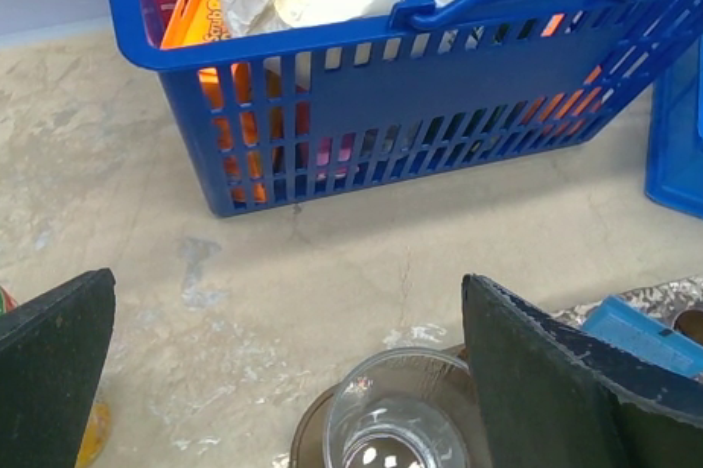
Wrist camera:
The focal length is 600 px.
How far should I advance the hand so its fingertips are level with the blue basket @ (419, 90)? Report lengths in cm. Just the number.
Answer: 20.1
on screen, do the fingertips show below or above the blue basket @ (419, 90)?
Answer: below
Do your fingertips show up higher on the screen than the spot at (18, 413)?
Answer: yes
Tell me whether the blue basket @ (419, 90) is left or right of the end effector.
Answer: right
